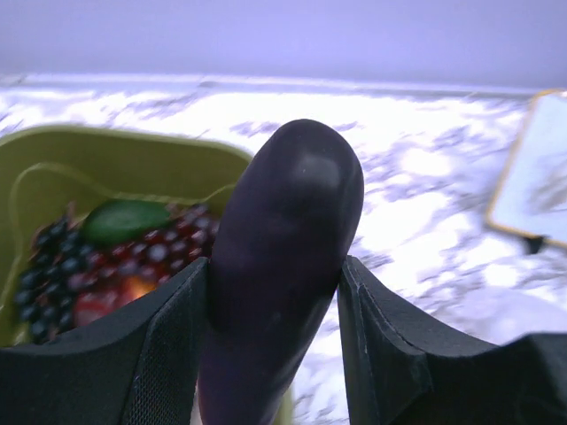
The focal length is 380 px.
what depth is the surface at 443,122 at
Answer in a sentence.

The distance from the camera to the surface at 443,122 comes out to 0.718 metres.

For this image, is the camera closer to the surface at 125,144 or not, when compared with the surface at 107,57? Answer yes or no.

Yes

What's the z-distance of the surface at 164,158 from the camera? Answer in a sentence.

The surface at 164,158 appears at a camera distance of 0.399 metres.

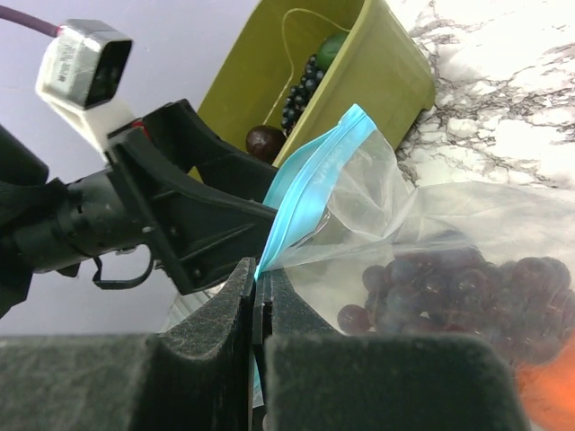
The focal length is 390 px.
what depth is the surface at 216,48 at
Answer in a sentence.

The distance from the camera to the surface at 216,48 comes out to 0.701 metres.

For this image, is the camera closer to the surface at 528,131 or not, when compared with the surface at 196,22? Answer yes or no.

Yes

What's the z-distance of the surface at 180,65 from the camera? Answer in a sentence.

The surface at 180,65 appears at a camera distance of 0.673 metres.

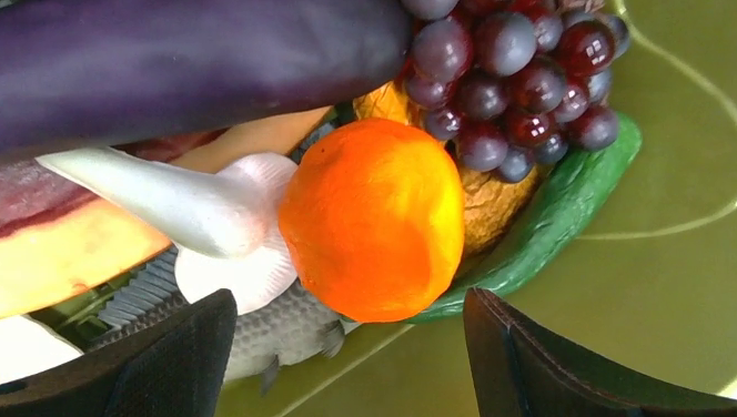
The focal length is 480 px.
what depth is the surface at 695,230 at
Answer in a sentence.

The distance from the camera to the surface at 695,230 comes out to 0.198 metres.

For this image, is the camera closer to the surface at 248,21 or not, when compared with the surface at 736,18? Answer yes or no.

Yes

What's the z-distance of the surface at 255,158 from the camera? Answer in a sentence.

The surface at 255,158 appears at a camera distance of 0.178 metres.

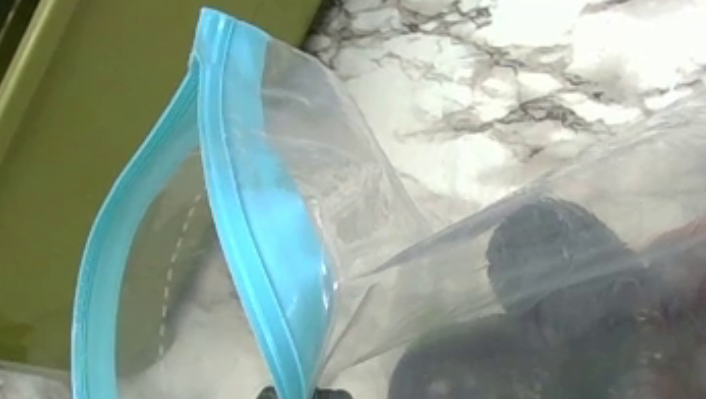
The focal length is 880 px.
what depth is the surface at 544,25 at
Answer in a sentence.

The distance from the camera to the surface at 544,25 comes out to 0.430 metres.

What's the z-distance of the surface at 473,198 from the camera? Answer in a sentence.

The surface at 473,198 appears at a camera distance of 0.420 metres.

